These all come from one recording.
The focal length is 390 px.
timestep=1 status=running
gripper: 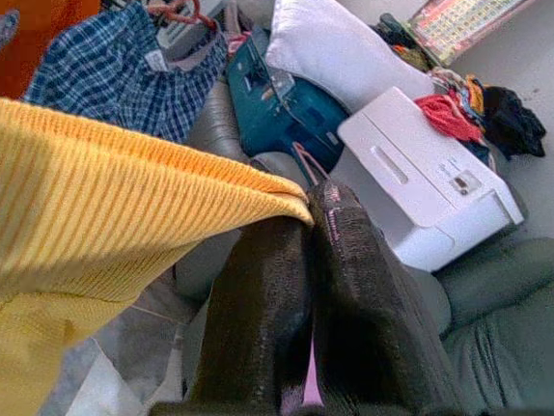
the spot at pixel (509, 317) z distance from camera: 98 centimeters
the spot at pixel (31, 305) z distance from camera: 10 centimeters
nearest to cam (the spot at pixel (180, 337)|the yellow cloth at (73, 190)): the yellow cloth at (73, 190)
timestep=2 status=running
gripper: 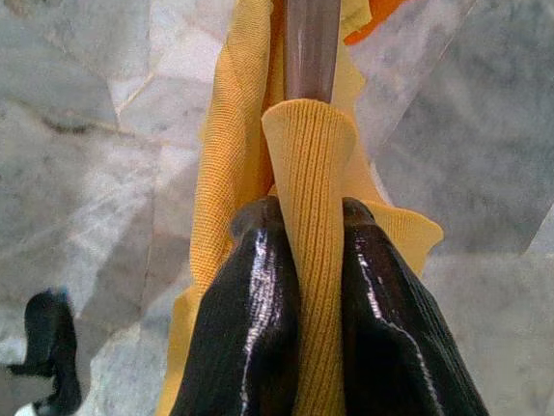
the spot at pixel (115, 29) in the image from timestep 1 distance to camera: 48 centimeters
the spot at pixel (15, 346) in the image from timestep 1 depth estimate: 11 centimeters
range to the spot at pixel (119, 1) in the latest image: 69 centimeters
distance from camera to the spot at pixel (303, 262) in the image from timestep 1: 7 centimeters
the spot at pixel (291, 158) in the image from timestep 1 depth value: 108 centimeters
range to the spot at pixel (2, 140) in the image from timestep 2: 65 centimeters
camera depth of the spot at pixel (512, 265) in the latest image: 70 centimeters
